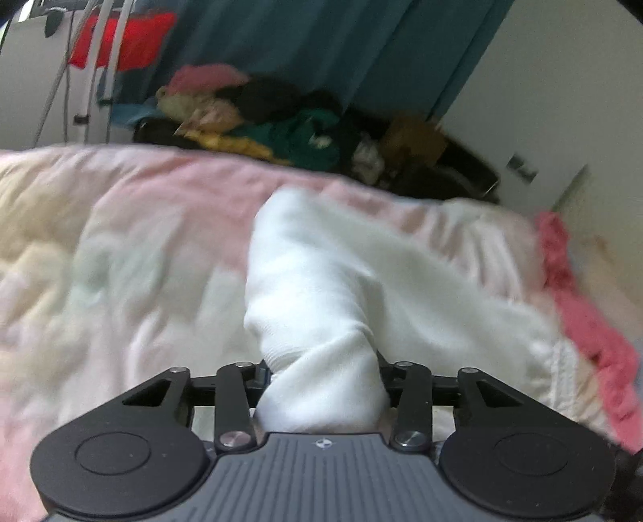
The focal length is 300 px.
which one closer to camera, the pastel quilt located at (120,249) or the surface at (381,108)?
Closer: the pastel quilt located at (120,249)

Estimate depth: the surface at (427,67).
The camera is 49 inches from the surface at (427,67).

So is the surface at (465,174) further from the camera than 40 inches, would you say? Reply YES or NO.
YES

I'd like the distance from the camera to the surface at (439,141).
It's roughly 51 inches from the lens.

